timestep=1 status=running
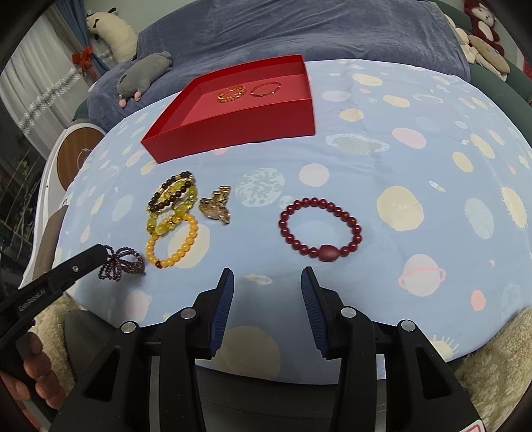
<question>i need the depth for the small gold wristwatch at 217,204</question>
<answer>Roughly 18.9 centimeters</answer>
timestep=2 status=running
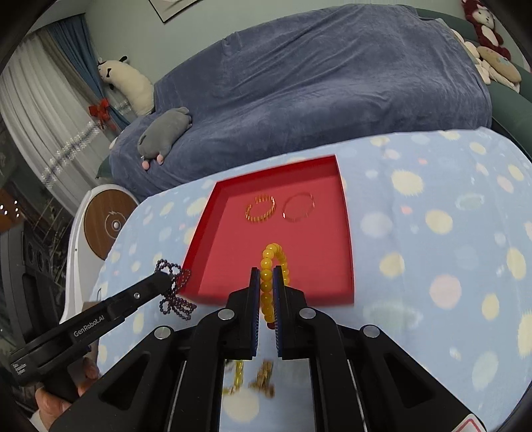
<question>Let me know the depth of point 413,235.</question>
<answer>Roughly 23.0 centimeters</answer>
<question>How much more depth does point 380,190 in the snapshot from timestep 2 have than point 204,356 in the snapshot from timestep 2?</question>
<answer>Roughly 24.7 centimeters</answer>
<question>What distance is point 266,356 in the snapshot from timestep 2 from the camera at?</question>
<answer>Roughly 21.2 centimeters</answer>
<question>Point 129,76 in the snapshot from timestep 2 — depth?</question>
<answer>Roughly 113.8 centimeters</answer>
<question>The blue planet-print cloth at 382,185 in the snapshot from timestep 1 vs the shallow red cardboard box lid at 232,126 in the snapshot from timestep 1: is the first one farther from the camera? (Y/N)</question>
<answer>N</answer>
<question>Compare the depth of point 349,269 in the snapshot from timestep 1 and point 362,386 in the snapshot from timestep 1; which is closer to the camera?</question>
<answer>Point 362,386 in the snapshot from timestep 1</answer>
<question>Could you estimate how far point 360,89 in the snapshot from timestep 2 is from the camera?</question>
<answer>Roughly 70.0 centimeters</answer>
